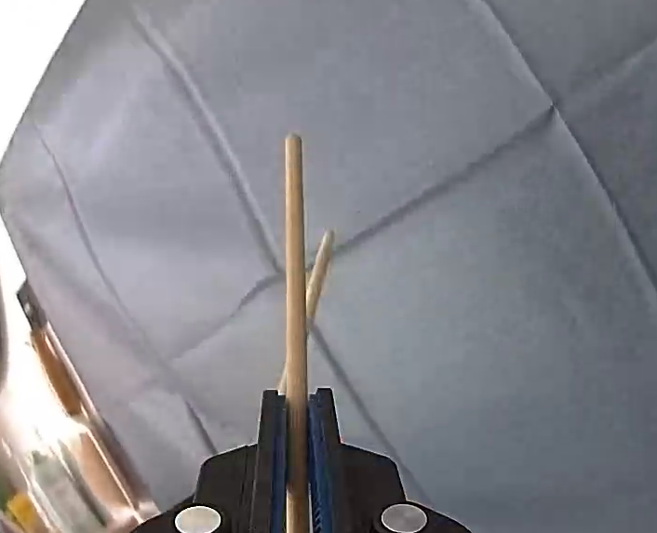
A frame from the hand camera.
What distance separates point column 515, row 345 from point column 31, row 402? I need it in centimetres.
approx 70.8 cm

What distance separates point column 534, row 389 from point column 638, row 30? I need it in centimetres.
approx 20.0 cm

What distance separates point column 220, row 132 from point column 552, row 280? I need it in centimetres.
approx 24.0 cm

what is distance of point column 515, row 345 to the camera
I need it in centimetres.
30.9 cm or so.

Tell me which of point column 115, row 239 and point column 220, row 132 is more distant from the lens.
Point column 115, row 239, it's more distant.

